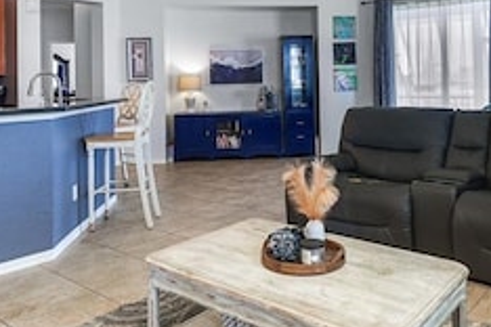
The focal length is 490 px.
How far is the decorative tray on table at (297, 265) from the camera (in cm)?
180.9
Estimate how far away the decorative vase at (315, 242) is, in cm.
186.1
